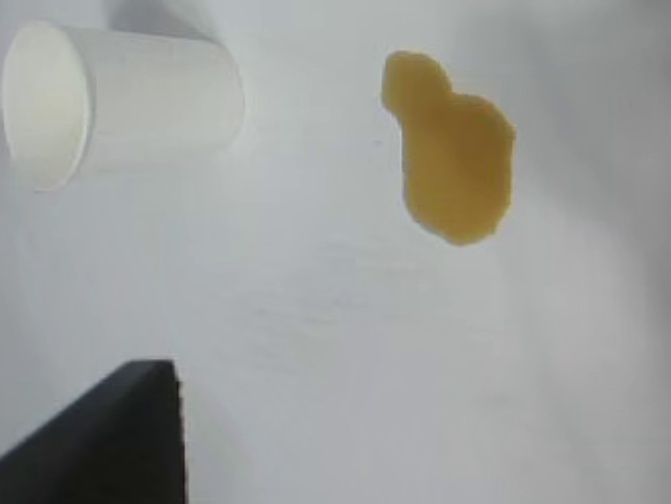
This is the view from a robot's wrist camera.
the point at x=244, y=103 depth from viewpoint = 45.4 cm
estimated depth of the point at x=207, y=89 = 43.7 cm
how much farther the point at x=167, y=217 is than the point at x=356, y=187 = 9.6 cm
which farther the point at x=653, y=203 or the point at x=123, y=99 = the point at x=123, y=99
